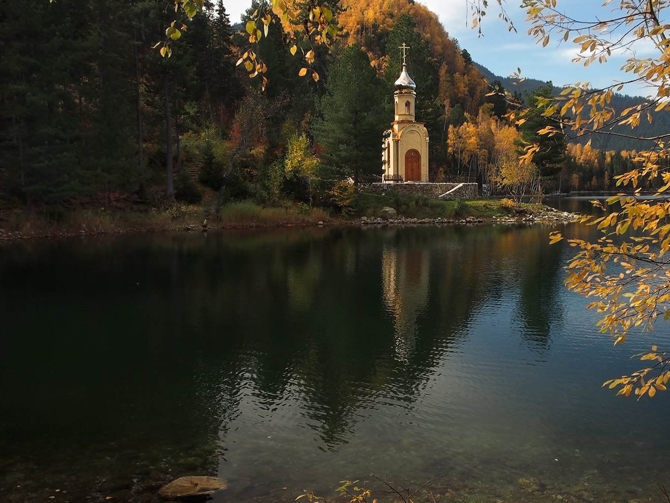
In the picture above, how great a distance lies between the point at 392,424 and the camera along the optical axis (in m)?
9.76

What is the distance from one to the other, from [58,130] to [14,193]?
4.88 meters

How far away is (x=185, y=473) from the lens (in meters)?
8.40

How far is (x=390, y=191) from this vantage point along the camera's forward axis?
5480 cm

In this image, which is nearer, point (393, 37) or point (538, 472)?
point (538, 472)

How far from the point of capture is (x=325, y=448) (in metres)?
9.01

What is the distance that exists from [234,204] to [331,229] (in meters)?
6.77

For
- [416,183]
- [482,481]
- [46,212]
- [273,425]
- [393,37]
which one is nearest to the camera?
[482,481]

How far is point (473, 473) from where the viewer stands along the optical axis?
26.2ft

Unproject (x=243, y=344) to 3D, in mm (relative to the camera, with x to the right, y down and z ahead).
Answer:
(-2056, 2135, 14525)

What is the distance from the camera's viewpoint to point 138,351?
1404 centimetres

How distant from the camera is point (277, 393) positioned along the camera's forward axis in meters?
11.4

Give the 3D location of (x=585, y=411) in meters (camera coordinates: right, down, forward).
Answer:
(4.19, 2.68, 9.99)

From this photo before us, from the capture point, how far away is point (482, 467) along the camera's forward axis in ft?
26.8

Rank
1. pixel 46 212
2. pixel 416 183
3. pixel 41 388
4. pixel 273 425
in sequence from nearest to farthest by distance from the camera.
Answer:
1. pixel 273 425
2. pixel 41 388
3. pixel 46 212
4. pixel 416 183

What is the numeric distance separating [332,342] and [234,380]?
3082 millimetres

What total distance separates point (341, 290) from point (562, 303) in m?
7.18

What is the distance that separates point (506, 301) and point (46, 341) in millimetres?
12481

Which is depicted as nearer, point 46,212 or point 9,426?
point 9,426

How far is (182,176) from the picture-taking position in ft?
142

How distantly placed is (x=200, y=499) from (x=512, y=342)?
29.3 feet

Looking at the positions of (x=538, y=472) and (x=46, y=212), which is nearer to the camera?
(x=538, y=472)

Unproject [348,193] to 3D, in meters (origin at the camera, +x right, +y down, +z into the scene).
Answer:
(1.13, -4.37, 47.07)
